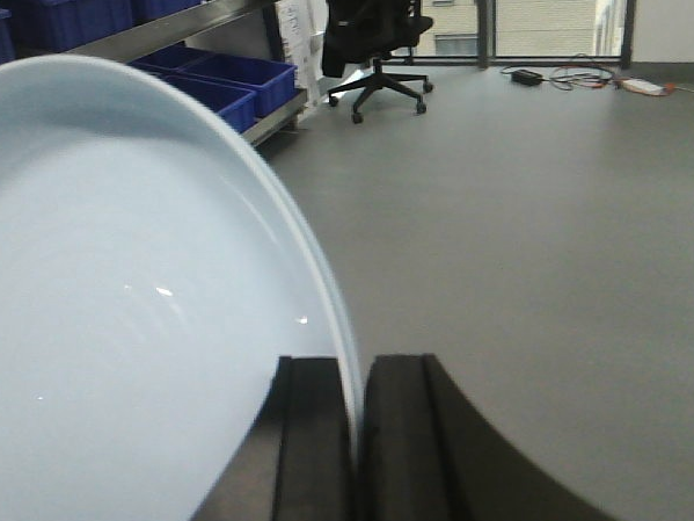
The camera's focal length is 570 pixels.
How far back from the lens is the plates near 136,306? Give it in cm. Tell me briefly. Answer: The plates near 136,306 is at a depth of 15.1 cm.
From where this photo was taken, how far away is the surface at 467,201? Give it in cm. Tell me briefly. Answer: The surface at 467,201 lies at roughly 223.7 cm from the camera.
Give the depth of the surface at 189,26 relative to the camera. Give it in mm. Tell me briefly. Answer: The surface at 189,26 has a depth from the camera of 2222 mm.
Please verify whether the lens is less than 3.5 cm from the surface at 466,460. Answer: no
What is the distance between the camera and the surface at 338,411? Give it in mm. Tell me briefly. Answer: The surface at 338,411 is at a depth of 96 mm.
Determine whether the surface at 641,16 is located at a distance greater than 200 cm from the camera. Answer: yes
